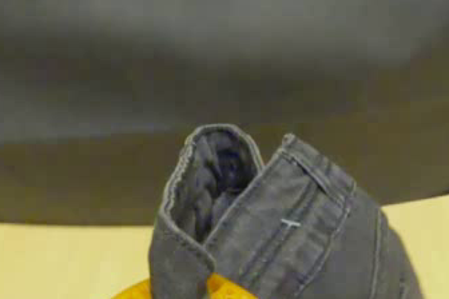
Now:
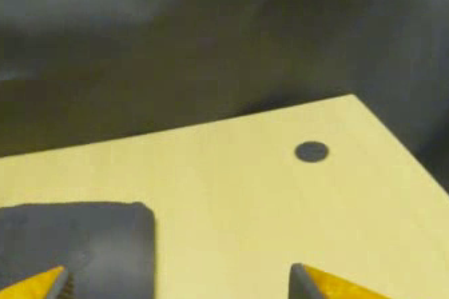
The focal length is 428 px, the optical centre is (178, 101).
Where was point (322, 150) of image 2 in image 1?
out of view
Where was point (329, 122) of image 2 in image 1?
out of view
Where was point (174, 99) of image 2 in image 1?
[393, 173]
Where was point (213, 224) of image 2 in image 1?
out of view
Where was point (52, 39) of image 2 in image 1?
[248, 74]
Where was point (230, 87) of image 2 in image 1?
out of view
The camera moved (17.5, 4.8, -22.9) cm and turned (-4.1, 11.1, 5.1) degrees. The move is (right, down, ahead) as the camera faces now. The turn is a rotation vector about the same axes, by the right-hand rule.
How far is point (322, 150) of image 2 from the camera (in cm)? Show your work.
Match in image 1: out of view, so can't triangulate
Depth by eye ≈ 65.6 cm
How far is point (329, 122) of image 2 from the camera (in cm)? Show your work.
Match in image 1: out of view, so can't triangulate
Depth by eye ≈ 72.2 cm
